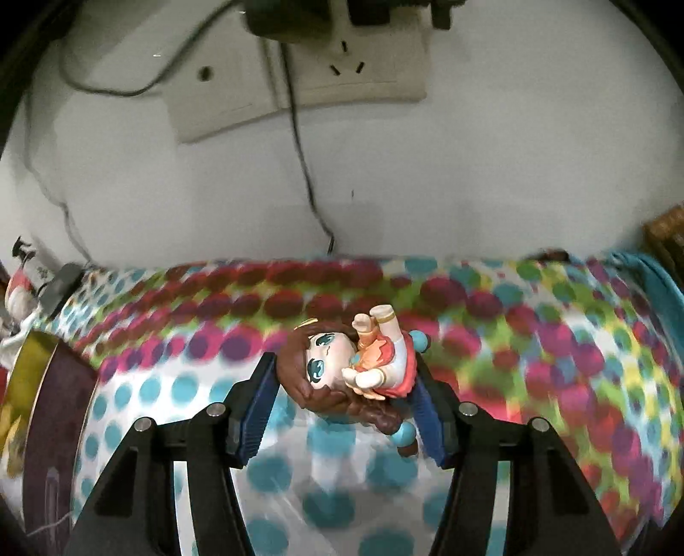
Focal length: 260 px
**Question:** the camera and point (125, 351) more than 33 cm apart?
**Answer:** No

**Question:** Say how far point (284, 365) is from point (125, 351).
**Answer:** 18.1 cm

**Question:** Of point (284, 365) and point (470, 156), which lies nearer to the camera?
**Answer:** Point (284, 365)

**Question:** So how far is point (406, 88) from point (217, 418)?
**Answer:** 17.3 cm

